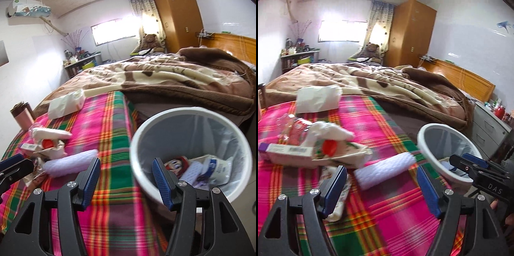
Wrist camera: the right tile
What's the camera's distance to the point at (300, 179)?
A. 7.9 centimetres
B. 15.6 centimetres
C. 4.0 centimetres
B. 15.6 centimetres
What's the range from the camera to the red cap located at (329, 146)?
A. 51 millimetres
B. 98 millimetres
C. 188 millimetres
C. 188 millimetres
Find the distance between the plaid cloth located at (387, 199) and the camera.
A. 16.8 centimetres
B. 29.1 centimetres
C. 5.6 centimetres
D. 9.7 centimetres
A. 16.8 centimetres
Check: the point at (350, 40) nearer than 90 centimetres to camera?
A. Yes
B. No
B. No
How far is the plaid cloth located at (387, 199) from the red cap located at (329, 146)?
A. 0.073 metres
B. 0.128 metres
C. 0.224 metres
B. 0.128 metres
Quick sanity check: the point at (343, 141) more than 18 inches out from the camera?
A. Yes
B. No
B. No
